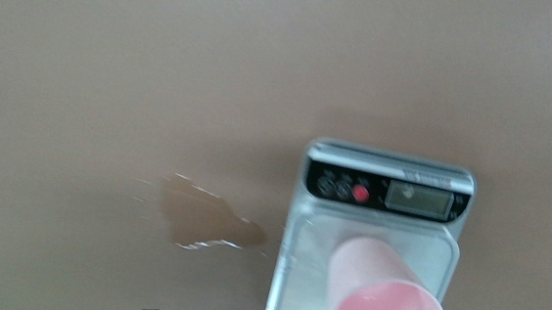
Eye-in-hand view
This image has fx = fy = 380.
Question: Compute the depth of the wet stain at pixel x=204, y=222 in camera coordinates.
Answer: Roughly 352 millimeters.

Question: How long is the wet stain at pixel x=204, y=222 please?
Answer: Roughly 88 millimeters.

